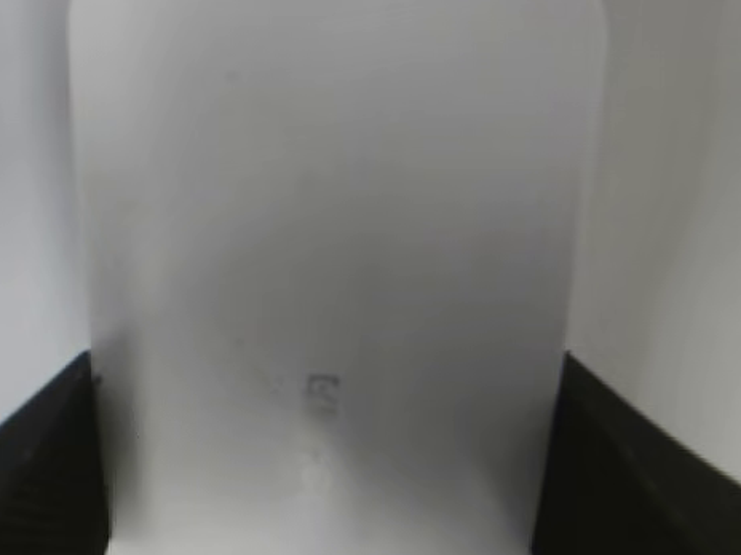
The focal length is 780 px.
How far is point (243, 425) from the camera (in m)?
0.102
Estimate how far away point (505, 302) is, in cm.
9.6
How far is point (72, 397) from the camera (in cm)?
9.9
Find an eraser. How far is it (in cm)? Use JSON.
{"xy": [337, 188], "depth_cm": 9.1}
